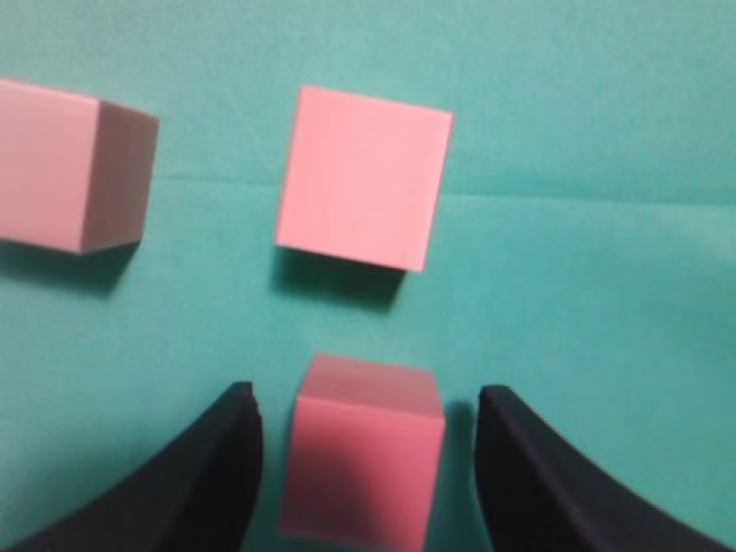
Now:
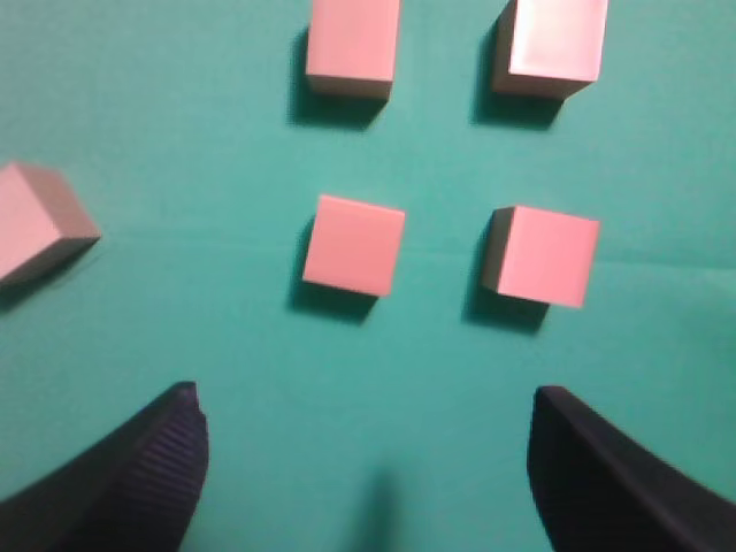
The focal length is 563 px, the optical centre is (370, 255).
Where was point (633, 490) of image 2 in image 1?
on the gripper
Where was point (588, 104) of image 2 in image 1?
out of view
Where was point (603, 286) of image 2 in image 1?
[501, 236]
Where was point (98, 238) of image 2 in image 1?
out of view
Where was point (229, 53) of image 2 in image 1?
out of view
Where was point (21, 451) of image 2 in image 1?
out of view
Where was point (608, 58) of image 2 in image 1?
out of view
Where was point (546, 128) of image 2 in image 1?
out of view
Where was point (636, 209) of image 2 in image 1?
[557, 110]
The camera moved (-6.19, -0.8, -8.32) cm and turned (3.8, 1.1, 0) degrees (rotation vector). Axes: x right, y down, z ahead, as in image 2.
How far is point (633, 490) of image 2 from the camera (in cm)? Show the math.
In image 1: it moves with the camera, so can't triangulate
Depth by eye ~ 7.9 cm
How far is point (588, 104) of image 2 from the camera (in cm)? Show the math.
In image 1: out of view, so can't triangulate
Depth by eye ~ 22.1 cm
